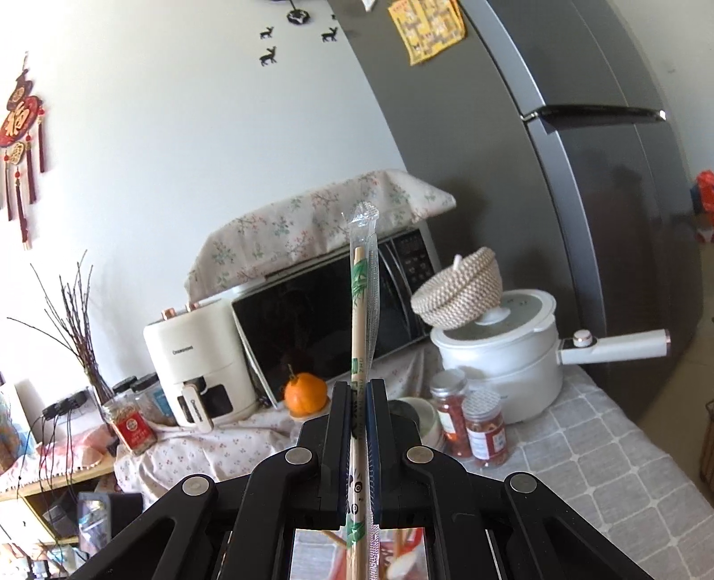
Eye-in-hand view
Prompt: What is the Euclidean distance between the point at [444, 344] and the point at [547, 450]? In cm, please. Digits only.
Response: 25.4

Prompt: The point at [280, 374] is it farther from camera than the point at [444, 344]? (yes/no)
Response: yes

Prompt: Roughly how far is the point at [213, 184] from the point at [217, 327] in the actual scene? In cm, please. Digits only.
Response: 49.3

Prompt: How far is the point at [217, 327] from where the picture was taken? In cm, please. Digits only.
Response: 72.1

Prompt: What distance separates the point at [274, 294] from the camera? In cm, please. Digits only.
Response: 66.2

